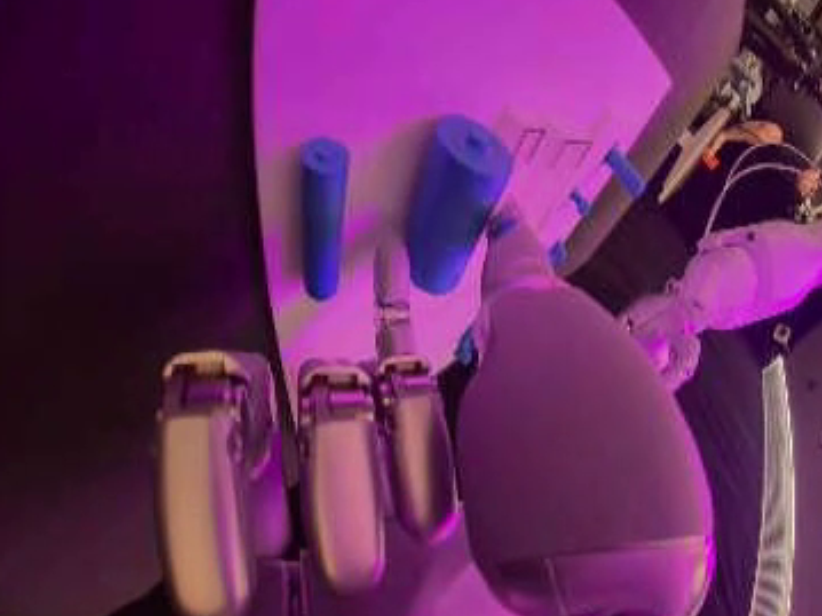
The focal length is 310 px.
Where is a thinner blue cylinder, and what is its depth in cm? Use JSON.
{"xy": [326, 214], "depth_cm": 8.4}
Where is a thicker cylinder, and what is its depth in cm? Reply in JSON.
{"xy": [454, 198], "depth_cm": 11.1}
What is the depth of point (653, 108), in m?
0.270
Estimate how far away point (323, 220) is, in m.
0.085
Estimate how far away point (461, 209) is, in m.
0.114
